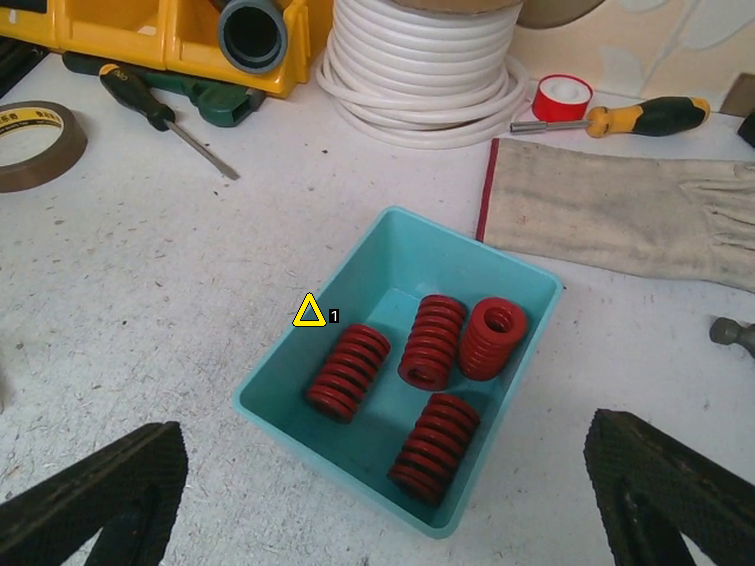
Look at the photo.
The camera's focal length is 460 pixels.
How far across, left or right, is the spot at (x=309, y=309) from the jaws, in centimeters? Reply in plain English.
My estimate is 3.5 centimetres to the left.
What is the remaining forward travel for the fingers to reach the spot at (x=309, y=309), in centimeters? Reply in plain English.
Something like 12.7 centimetres.
